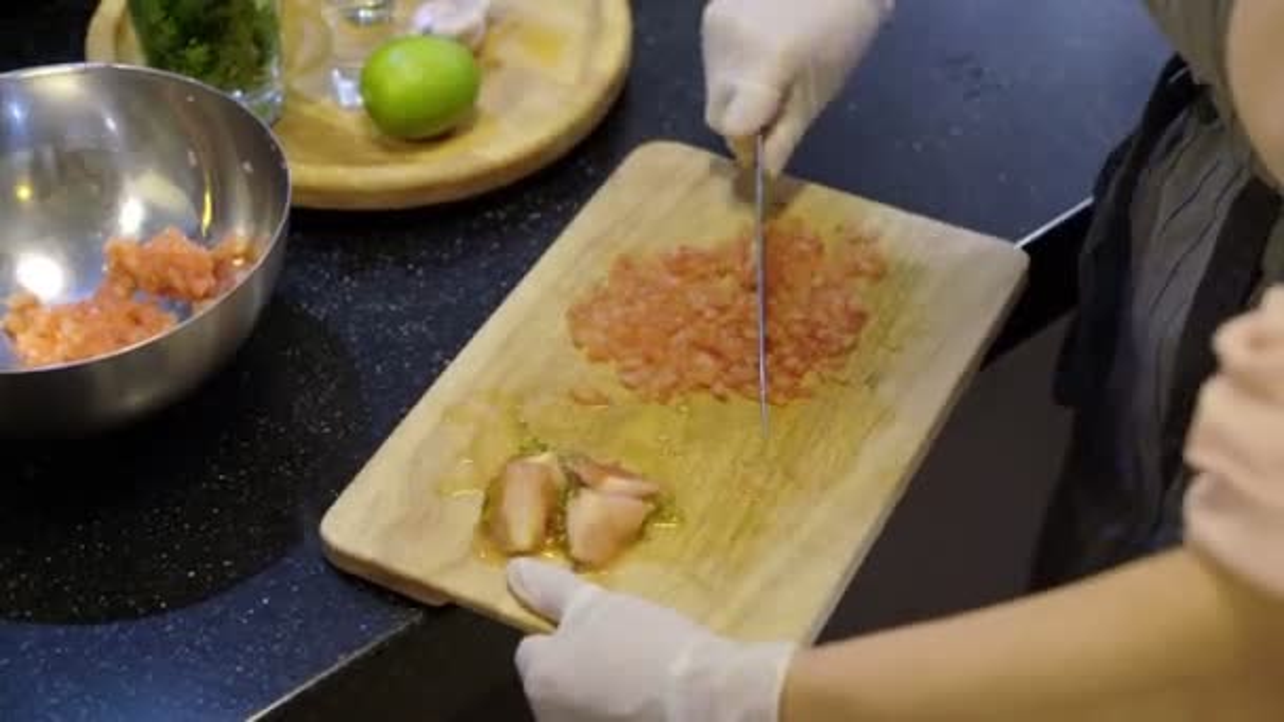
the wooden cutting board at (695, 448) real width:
0.8 ft
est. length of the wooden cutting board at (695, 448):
1.3 ft
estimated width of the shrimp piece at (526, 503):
0.1 ft
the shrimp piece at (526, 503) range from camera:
4.3 ft
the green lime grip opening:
0.2 ft
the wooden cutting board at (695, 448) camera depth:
4.5 ft
